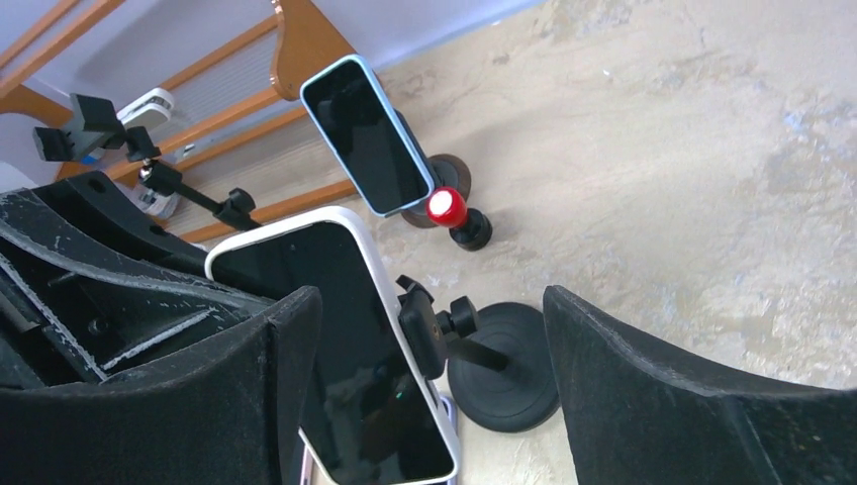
Which is closer to the fingertips of the gripper in this image, the phone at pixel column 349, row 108 or the taller stand at pixel column 486, row 388? the taller stand
Direction in the image for moving the phone to the red knob? Answer up or down. down
Moving the gripper 0.1 m ahead, are its fingertips left short of the red knob? (Y/N) Y
